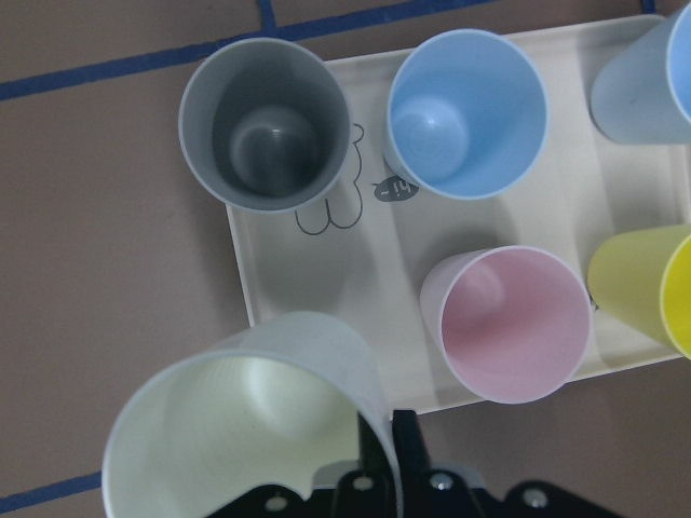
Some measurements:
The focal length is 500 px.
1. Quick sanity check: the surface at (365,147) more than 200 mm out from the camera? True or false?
true
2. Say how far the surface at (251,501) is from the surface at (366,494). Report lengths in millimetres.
25 mm
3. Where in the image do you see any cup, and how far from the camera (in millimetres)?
(248,422), 205 mm
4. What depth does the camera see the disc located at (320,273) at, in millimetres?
no disc in this image
